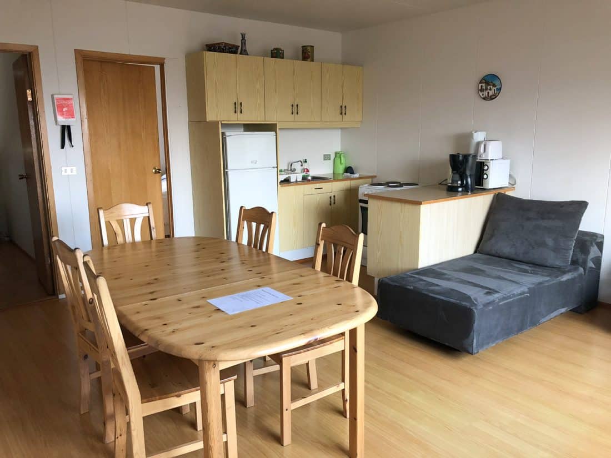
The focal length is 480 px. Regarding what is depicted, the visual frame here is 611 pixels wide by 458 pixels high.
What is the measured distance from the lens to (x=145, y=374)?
199 cm

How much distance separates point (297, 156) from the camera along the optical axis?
5.77 metres

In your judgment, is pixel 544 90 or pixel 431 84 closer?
pixel 544 90

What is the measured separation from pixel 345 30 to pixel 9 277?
15.3ft

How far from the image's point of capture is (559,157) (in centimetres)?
414

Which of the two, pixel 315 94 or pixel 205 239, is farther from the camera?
pixel 315 94

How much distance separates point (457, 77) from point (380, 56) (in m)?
1.09

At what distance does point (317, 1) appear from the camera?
14.5ft

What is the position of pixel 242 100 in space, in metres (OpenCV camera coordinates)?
(-0.62, -1.26, 4.73)

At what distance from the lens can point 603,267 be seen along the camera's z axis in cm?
400

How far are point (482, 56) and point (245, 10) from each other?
2.32 metres

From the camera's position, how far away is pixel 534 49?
13.7ft

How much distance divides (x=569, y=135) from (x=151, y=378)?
3797 mm

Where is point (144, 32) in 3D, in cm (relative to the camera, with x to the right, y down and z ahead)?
(-149, -183, 448)

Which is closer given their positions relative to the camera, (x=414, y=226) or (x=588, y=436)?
(x=588, y=436)

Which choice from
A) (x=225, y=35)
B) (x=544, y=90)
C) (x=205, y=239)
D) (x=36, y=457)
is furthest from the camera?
(x=225, y=35)

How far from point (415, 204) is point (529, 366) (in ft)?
4.48

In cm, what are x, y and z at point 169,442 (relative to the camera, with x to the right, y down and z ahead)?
(-65, 103, 232)

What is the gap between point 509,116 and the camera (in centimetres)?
441

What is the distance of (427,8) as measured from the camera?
4.68 metres

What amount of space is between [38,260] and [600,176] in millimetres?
5099

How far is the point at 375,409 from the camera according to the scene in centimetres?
258

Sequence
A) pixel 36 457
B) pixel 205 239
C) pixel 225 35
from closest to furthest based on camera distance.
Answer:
1. pixel 36 457
2. pixel 205 239
3. pixel 225 35
